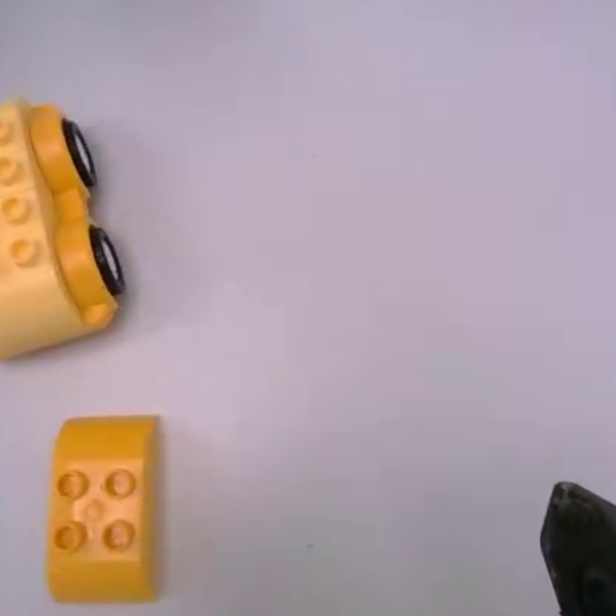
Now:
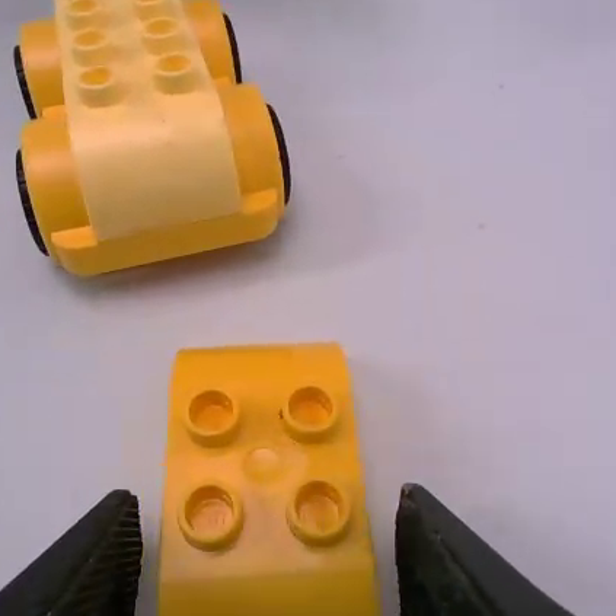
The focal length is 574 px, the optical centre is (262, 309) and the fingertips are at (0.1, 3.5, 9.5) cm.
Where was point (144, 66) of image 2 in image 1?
[4, 246]
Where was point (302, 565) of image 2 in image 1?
[108, 559]
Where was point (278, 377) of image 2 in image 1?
[107, 463]
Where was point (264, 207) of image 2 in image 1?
[100, 317]
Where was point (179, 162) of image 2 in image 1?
[34, 310]
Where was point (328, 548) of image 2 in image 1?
[121, 551]
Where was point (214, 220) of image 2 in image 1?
[67, 330]
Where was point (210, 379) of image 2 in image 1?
[71, 463]
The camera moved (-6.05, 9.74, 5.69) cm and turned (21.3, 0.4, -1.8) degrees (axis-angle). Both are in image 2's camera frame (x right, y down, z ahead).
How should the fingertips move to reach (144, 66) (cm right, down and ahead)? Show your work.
In image 1: (4, 246)
Lens distortion: small
With the camera's turn undone = (4, 246) rotated by (-21.3, -0.4, 1.8) degrees = (-9, 455)
Shift in y = 455 − 66 = 389 px
Pixels from centre = 455 − 309 = 146 px
Depth = (focal length × move down − pixels from centre × move ahead) / shift = (574 × 9.74 − 146 × 5.69) / 389 = (5590.76 − 830.74) / 389 = 4760.02 / 389 = 12.2 cm
Right of the camera = (x − centre x) × depth / focal length = (144 − 262) × 12.2 / 574 = -2.5 cm
Down from the camera = (y − centre y) × depth / focal length = (66 − 309) × 12.2 / 574 = -5.2 cm
From the fingertips = (right, down, depth) − fingertips = (-2.5, -5.2, 12.2) − (0.1, 3.5, 9.5) = (-2.6, -8.7, 2.7) cm
If I closed now, would that point be between the fingertips? no
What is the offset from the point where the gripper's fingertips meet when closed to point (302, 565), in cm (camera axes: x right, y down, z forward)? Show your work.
In image 1: (108, 559)
Lens distortion: small
With the camera's turn undone = (108, 559) rotated by (-21.3, -0.4, 1.8) degrees = (44, 873)
Shift in y = 873 − 565 = 308 px
Pixels from centre = 873 − 309 = 564 px
Depth = (focal length × move down − pixels from centre × move ahead) / shift = (574 × 9.74 − 564 × 5.69) / 308 = (5590.76 − 3209.16) / 308 = 2381.6 / 308 = 7.7 cm
Right of the camera = (x − centre x) × depth / focal length = (302 − 262) × 7.7 / 574 = 0.5 cm
Down from the camera = (y − centre y) × depth / focal length = (565 − 309) × 7.7 / 574 = 3.4 cm
From the fingertips = (right, down, depth) − fingertips = (0.5, 3.4, 7.7) − (0.1, 3.5, 9.5) = (0.4, -0.1, -1.8) cm
If I closed now, would that point be between the fingertips? yes
